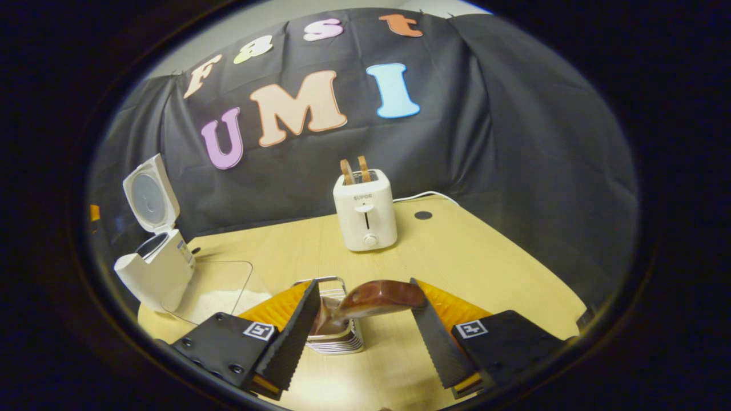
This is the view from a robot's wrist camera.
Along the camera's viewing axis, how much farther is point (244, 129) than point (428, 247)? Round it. 0.16 m
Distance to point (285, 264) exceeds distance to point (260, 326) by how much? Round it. 0.36 m
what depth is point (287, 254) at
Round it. 0.47 m
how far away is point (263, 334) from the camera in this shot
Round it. 0.06 m
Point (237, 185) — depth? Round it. 0.69 m
